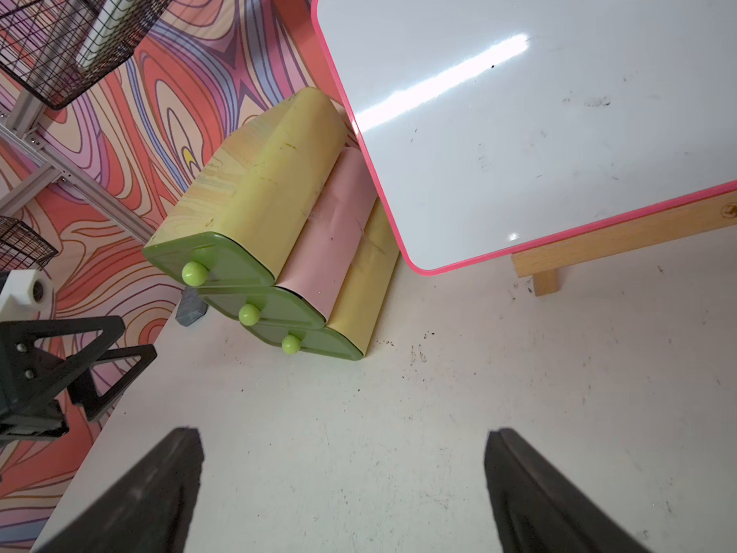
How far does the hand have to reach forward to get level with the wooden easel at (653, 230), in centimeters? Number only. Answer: 16.9
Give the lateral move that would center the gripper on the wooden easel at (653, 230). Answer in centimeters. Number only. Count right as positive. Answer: 22.9
